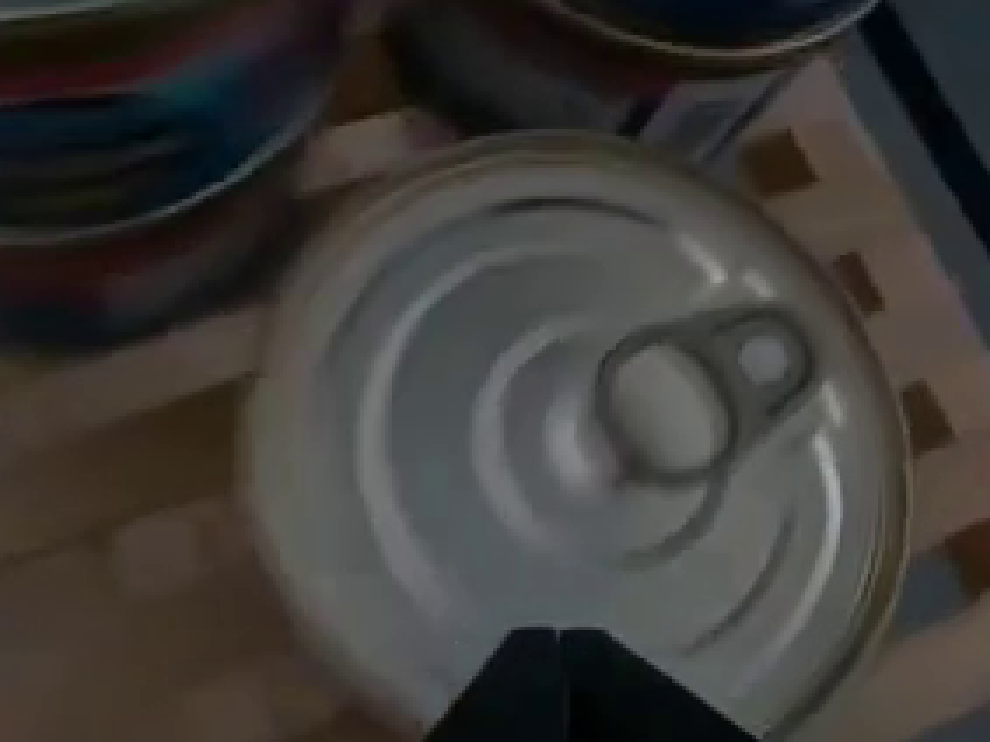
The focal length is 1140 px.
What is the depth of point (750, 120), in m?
0.194
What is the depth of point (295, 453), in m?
0.132
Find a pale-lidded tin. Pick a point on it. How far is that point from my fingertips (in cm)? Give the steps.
Where the fingertips would meet: pixel (566, 678), depth ≈ 10.9 cm
Pale-lidded tin: pixel (575, 435), depth ≈ 13.8 cm
Ahead = object depth - fingertip depth = 13.8 - 10.9 = 2.9 cm
Right of the fingertips ≈ 0.4 cm
Down from the fingertips ≈ -2.4 cm
Distance = √(ahead² + right² + down²) = √(2.9² + 0.4² + (-2.4)²) = 3.8 cm
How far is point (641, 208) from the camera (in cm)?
14.8
